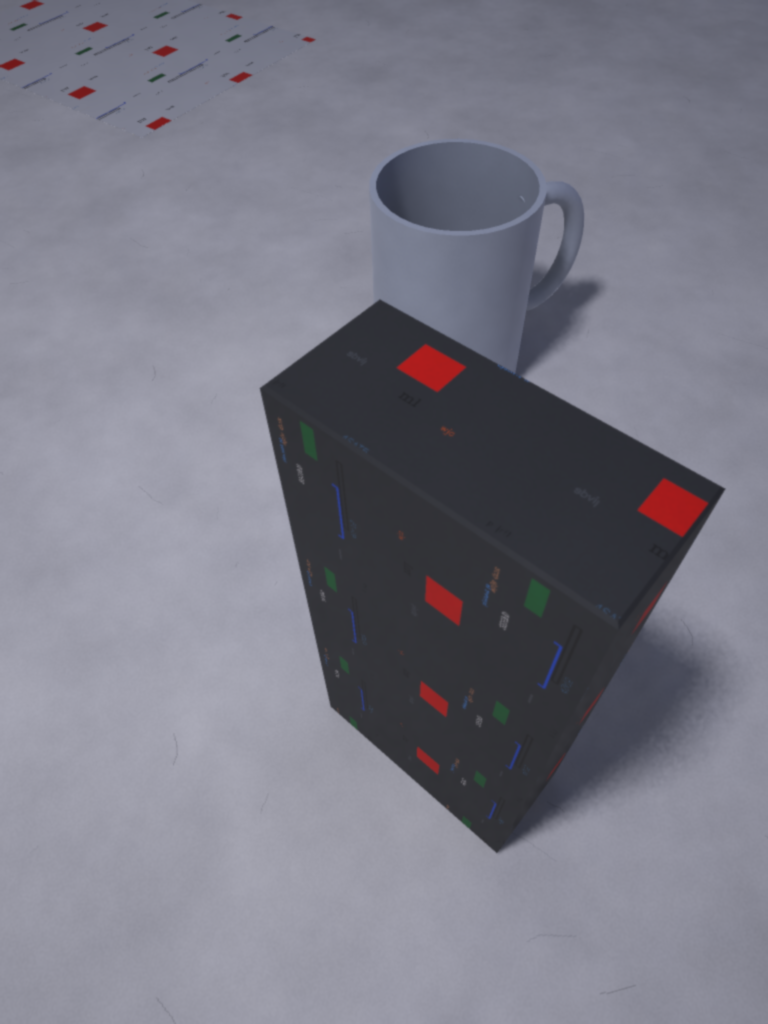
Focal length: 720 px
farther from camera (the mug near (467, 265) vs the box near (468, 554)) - The mug.
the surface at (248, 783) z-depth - 11 inches.
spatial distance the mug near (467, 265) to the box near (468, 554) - 8 inches.
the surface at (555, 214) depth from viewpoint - 19 inches.
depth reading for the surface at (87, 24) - 27 inches.
